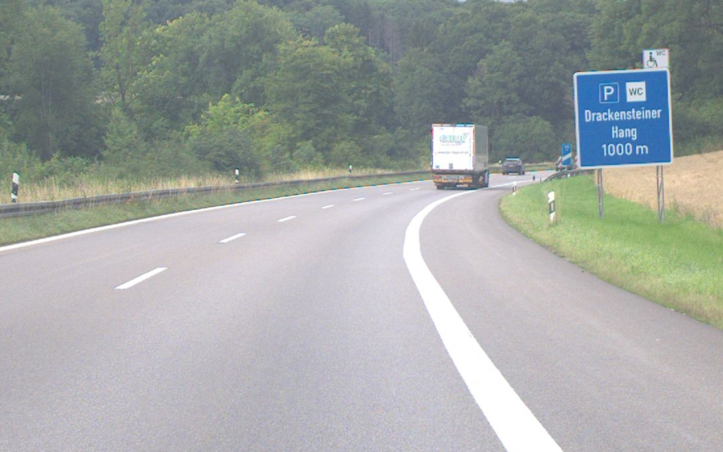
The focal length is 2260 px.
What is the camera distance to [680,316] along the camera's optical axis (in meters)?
23.7

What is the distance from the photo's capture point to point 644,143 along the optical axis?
71493 mm

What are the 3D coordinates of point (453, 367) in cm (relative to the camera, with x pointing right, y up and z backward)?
(72, -110, -1778)

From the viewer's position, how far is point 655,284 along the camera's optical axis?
29.3 meters

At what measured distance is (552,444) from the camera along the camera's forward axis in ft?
42.1

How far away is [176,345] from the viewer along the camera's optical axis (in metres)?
19.4

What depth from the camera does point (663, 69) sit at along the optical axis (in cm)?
7144

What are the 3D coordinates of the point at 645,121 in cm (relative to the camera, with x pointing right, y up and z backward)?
(893, 325, -7145)

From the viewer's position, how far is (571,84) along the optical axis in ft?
235

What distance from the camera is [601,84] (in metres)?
71.4

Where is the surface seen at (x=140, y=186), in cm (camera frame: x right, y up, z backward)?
(-695, 123, -7116)

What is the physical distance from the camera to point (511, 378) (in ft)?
55.2
